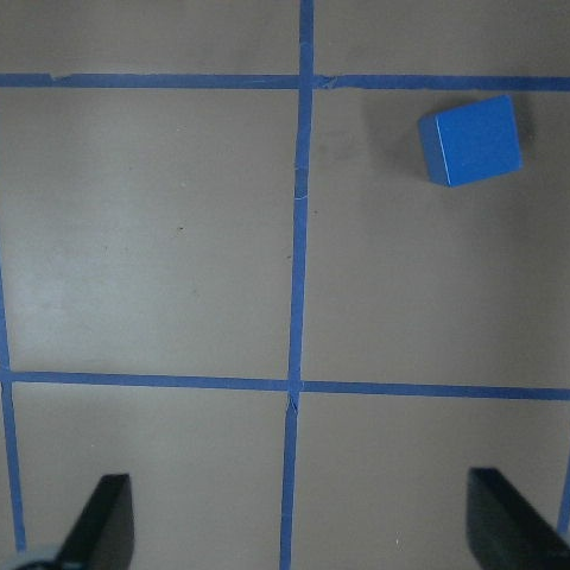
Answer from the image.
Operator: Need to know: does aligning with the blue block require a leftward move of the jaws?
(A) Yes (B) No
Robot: B
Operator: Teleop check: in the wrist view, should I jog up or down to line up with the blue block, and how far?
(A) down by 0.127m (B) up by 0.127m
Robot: B
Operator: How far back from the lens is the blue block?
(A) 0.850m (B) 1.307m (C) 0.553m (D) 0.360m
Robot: D
